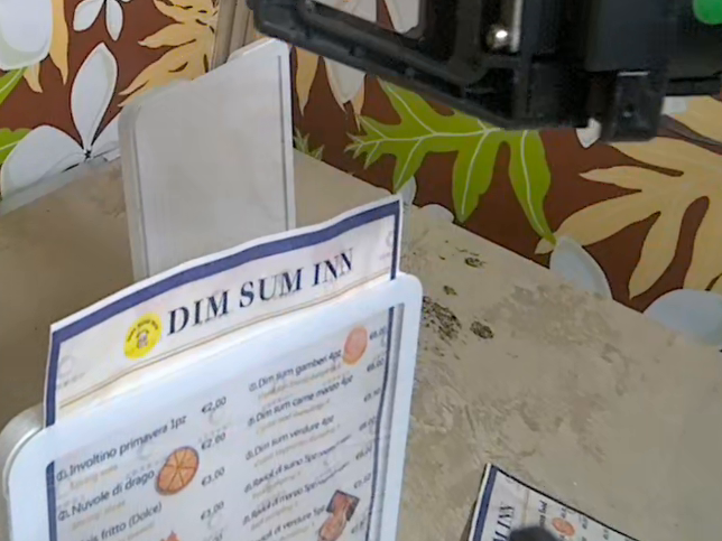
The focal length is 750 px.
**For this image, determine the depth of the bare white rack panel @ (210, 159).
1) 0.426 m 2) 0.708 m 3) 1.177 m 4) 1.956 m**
1

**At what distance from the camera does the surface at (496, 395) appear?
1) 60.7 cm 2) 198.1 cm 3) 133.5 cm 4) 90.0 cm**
1

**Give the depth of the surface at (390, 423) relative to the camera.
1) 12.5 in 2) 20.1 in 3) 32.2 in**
1

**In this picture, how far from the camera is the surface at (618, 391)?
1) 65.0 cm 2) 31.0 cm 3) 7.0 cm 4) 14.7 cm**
1

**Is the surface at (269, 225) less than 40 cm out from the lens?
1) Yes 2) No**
2

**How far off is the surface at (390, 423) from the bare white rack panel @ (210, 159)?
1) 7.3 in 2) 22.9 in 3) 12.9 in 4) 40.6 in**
1

